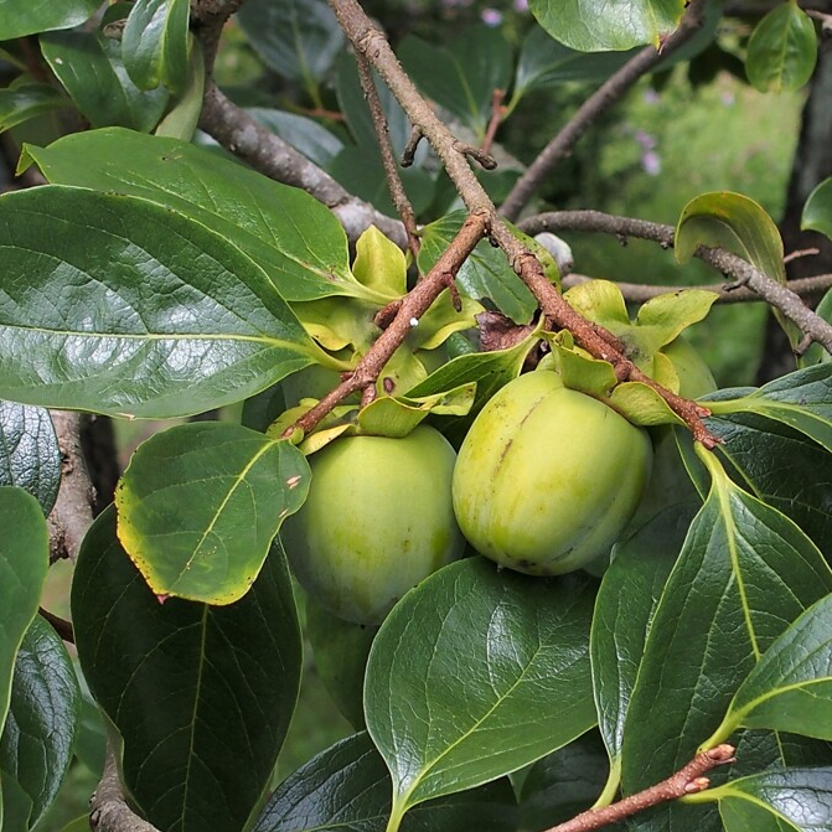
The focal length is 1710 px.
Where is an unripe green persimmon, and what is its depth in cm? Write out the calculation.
Location: (548, 477)
Endpoints: (489, 557), (601, 404)
Size in pixels = √((601 − 489)² + (557 − 404)²) = 190 px
Actual size ≈ 5.1 cm
Distance from the camera = focal length × actual size ÷ size in pixels = 1710 × 5.1 ÷ 190 = 45.9 cm
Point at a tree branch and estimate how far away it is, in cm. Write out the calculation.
Location: (288, 165)
Endpoints: (203, 104), (404, 244)
Size in pixels = √((404 − 203)² + (244 − 104)²) = 245 px
Actual size ≈ 9.3 cm
Distance from the camera = focal length × actual size ÷ size in pixels = 1710 × 9.3 ÷ 245 = 64.9 cm
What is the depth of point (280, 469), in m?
0.455
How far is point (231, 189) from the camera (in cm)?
51.3
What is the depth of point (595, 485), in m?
0.459
